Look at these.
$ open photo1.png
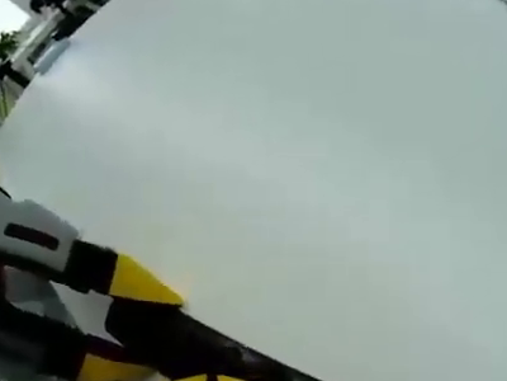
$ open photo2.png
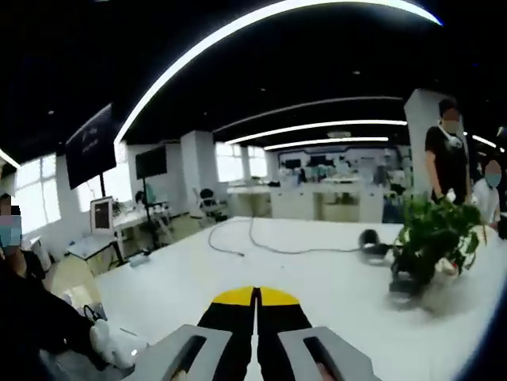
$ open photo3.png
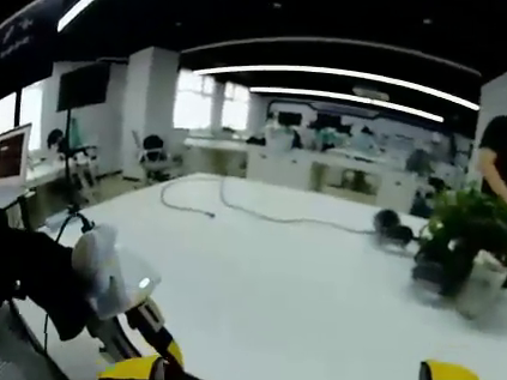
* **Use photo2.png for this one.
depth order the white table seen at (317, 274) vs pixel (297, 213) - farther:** Pixel (297, 213).
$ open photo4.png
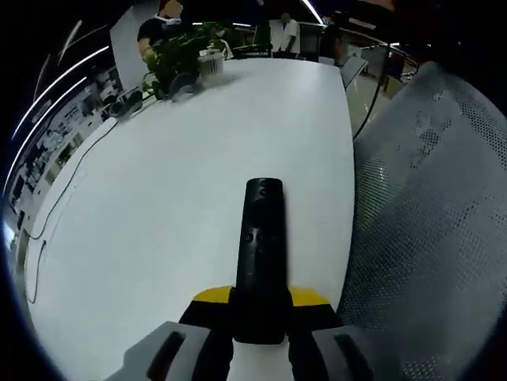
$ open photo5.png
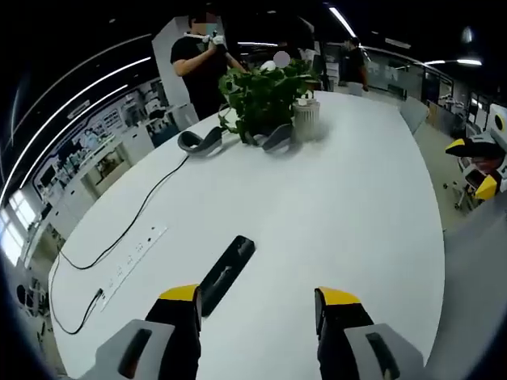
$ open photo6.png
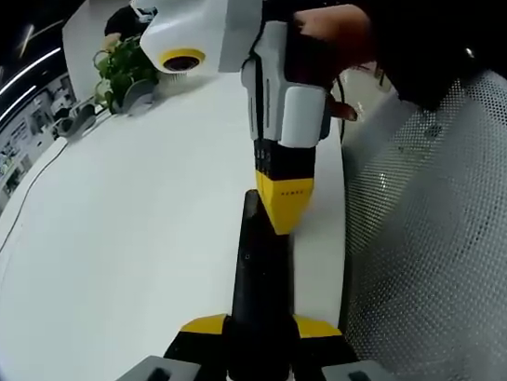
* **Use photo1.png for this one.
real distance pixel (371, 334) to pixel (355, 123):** 0.13 meters.
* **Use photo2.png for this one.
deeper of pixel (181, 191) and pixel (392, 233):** Pixel (181, 191).
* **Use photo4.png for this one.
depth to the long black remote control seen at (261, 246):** 0.12 meters.
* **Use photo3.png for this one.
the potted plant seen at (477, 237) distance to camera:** 0.38 meters.
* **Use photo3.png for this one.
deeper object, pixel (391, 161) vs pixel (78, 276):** Pixel (391, 161).
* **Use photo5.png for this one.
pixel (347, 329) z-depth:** 0.05 meters.
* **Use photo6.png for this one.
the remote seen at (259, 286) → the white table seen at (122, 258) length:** 0.14 meters.
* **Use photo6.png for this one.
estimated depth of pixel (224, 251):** 0.16 meters.
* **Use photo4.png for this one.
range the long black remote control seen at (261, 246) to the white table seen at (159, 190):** 0.16 meters.
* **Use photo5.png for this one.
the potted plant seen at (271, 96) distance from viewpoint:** 0.45 meters.
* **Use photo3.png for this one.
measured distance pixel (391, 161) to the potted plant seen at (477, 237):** 3.04 meters.
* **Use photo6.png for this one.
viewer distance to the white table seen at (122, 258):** 0.15 meters.
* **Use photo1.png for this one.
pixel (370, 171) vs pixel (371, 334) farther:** Pixel (370, 171).
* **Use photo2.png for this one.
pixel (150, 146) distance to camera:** 3.70 meters.
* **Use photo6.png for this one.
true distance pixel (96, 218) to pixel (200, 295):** 0.18 meters.
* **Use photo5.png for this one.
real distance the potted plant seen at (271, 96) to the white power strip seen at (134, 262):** 0.57 meters.
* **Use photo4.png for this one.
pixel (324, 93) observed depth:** 0.38 meters.
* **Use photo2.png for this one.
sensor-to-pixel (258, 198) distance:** 3.56 meters.
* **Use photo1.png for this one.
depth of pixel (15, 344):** 0.07 meters.
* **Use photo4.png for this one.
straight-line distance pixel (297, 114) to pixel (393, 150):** 0.20 meters.
